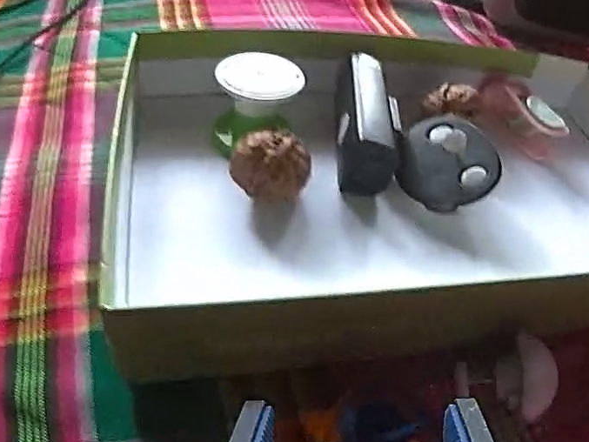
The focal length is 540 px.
Which is nearer to the camera, would you say: the round black key fob seen at [448, 164] or the box seen at [211, 281]? -> The box
How far should the jaws open to grab the round black key fob seen at [448, 164] (centimeters)? -> ~4.1 cm
How far is the round black key fob seen at [448, 164] to the box seen at [211, 281] (centimeters)? -> ~10.0 cm
